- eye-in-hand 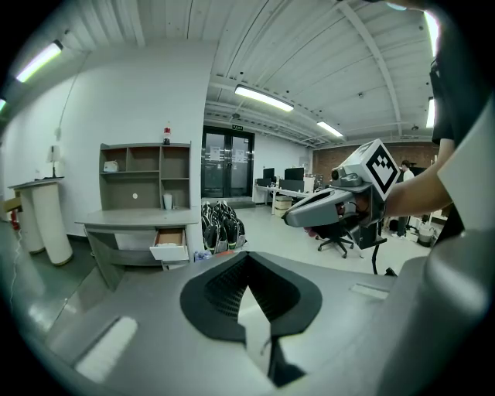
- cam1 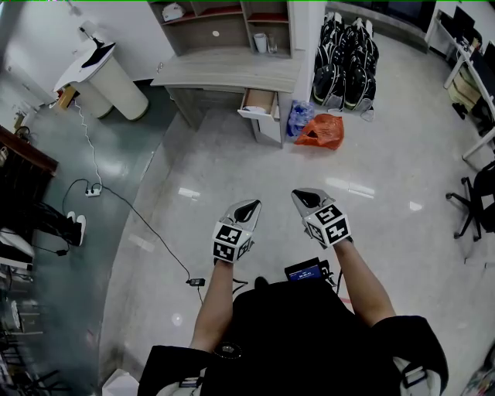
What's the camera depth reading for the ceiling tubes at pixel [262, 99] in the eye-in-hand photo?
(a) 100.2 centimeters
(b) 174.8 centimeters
b
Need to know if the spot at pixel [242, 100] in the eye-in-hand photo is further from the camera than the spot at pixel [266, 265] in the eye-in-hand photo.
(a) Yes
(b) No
a
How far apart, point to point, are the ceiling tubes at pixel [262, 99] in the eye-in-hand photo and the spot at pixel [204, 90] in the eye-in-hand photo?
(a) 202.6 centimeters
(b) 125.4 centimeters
b
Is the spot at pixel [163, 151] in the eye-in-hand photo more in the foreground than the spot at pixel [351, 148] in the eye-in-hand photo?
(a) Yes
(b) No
a
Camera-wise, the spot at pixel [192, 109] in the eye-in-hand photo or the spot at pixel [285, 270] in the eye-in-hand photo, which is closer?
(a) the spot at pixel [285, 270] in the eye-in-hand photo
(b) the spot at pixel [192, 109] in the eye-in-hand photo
a
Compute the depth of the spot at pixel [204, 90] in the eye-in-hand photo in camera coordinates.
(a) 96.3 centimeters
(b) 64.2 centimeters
a
